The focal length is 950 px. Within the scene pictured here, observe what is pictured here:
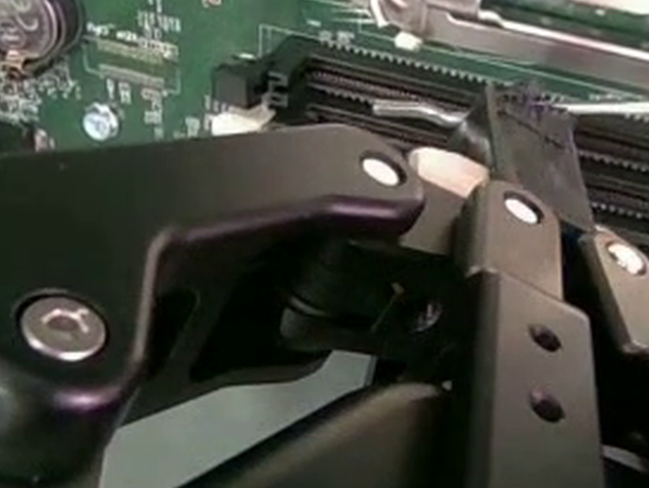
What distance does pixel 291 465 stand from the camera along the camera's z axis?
0.078m

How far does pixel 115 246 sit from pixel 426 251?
0.135ft

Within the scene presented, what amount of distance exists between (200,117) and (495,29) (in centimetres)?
6.9

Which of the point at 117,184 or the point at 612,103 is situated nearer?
the point at 117,184

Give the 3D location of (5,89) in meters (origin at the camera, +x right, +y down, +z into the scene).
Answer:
(-0.069, -0.034, 0.213)

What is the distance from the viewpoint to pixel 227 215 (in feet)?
0.317

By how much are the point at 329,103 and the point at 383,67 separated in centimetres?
1.3

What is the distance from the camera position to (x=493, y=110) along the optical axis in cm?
14.3

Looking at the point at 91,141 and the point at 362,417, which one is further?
the point at 91,141

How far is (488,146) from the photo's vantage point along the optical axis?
0.137 metres

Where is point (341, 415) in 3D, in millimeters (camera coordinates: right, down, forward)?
(2, 15, 86)

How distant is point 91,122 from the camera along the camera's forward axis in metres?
0.208

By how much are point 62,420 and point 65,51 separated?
0.142m

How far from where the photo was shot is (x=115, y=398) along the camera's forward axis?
0.074 meters

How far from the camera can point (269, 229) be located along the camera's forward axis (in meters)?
0.101

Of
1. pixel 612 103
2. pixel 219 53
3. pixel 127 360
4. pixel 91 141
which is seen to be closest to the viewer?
pixel 127 360

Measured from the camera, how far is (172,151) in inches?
4.02

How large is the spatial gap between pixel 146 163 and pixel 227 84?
0.230 ft

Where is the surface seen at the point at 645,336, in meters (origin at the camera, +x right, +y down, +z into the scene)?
(0.038, 0.011, 0.110)

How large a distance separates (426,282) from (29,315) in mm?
53

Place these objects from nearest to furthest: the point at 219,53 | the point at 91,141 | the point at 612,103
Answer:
the point at 612,103
the point at 219,53
the point at 91,141

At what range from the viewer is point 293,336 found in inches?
4.57

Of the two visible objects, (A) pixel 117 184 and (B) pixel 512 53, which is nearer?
(A) pixel 117 184
